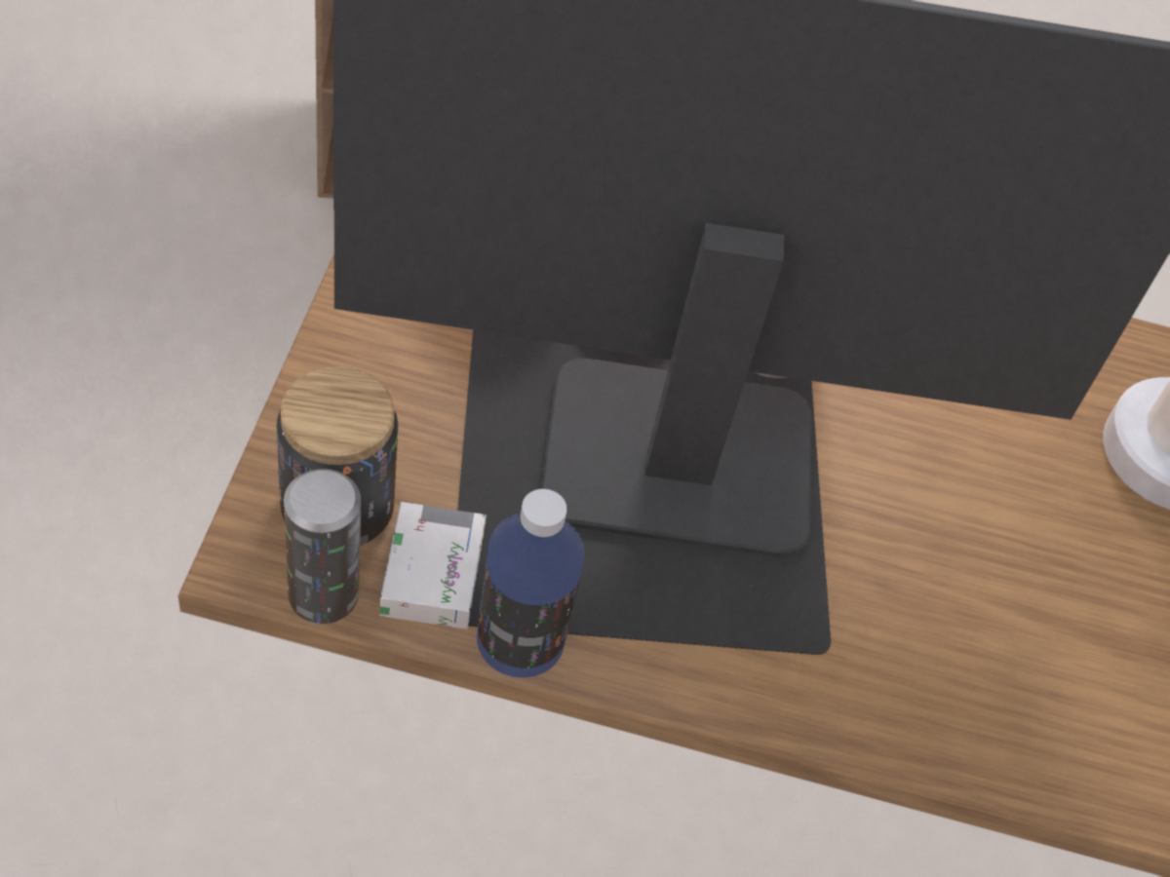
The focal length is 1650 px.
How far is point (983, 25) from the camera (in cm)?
98.8
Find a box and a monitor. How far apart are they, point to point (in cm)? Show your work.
Box: pixel (433, 565), depth ≈ 124.5 cm
Monitor: pixel (748, 220), depth ≈ 113.6 cm
Offset in the image plane ≈ 33.5 cm
Depth offset = 124.5 - 113.6 = 10.9 cm
Distance = √(offset in the image plane² + depth offset²) = √(33.5² + 10.9²) = 35.2 cm
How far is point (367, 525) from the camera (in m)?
1.256
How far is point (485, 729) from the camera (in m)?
2.032
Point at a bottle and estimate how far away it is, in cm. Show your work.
Location: (529, 588)
Opposite edges: (485, 576), (576, 590)
Size in pixels = √((576 - 485)² + (590 - 576)²) = 92 px
True size ≈ 6.5 cm
Depth = focal length · true size / size in pixels = 1650 · 6.5 / 92 = 116.6 cm
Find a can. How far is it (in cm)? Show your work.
Location: (323, 545)
Opposite edges: (286, 546), (359, 546)
Size in pixels = 359 - 286 = 73 px
True size ≈ 5.1 cm
Depth = focal length · true size / size in pixels = 1650 · 5.1 / 73 = 115.3 cm
